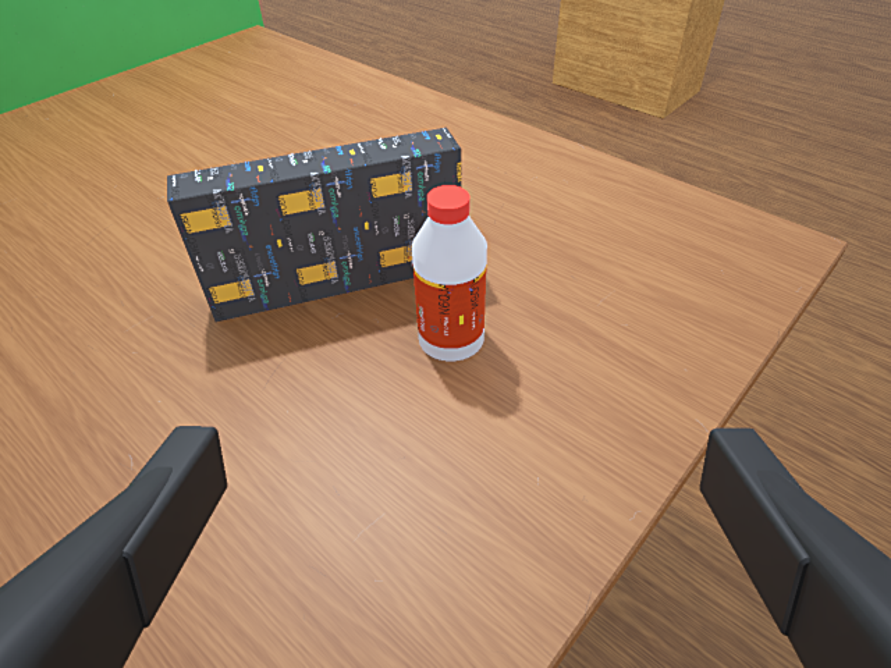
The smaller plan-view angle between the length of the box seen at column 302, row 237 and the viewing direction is 73 deg.
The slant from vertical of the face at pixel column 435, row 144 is 89 deg.
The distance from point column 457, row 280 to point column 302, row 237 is 15.2 cm.
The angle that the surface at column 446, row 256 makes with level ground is 61 deg.
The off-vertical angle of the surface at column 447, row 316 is 0 deg.
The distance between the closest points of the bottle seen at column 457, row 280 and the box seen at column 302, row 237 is 5.7 cm.
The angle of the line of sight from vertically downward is 45 deg.
